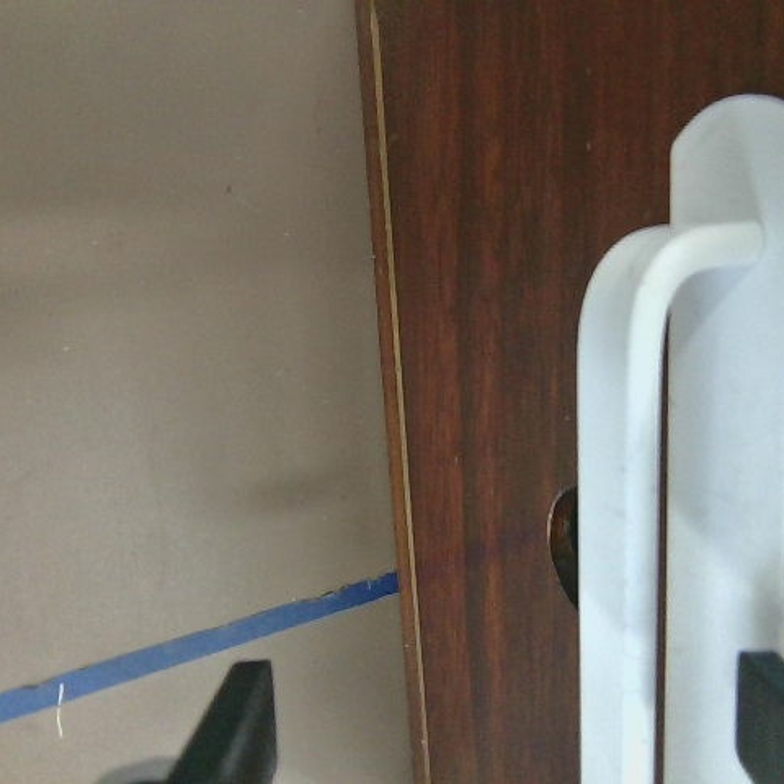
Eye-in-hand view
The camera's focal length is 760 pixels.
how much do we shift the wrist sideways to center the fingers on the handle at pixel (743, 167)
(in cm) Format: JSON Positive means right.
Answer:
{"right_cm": 4.2}
